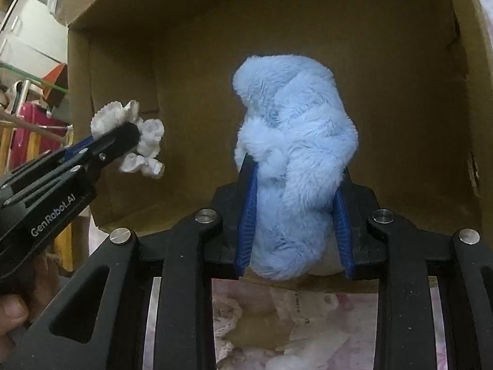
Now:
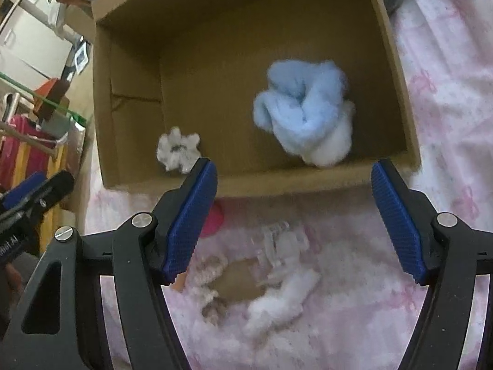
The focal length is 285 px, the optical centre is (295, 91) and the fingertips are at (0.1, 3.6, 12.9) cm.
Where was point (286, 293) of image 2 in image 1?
[309, 354]
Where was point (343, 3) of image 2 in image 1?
out of view
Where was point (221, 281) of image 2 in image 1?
[236, 333]
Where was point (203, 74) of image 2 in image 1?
[205, 78]
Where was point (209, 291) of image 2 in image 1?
[222, 344]
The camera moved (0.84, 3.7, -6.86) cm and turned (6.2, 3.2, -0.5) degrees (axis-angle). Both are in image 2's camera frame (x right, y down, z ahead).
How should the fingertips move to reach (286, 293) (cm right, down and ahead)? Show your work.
Match in image 1: (309, 354)
Lens distortion: too large to triangulate
Estimated depth ~ 18.4 cm
Right of the camera ~ -0.7 cm
Down from the camera ~ 16.0 cm
Offset = (right, down, depth) - fingertips = (-0.7, 16.0, 18.4) - (0.1, 3.6, 12.9) = (-0.8, 12.4, 5.5) cm
Between the fingers? no
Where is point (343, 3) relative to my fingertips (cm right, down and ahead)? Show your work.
Match in image 1: out of view, so can't triangulate
Estimated depth ~ 25.7 cm
Right of the camera ~ 4.5 cm
Down from the camera ~ -8.2 cm
Offset = (right, down, depth) - fingertips = (4.5, -8.2, 25.7) - (0.1, 3.6, 12.9) = (4.4, -11.8, 12.8) cm
Between the fingers? no
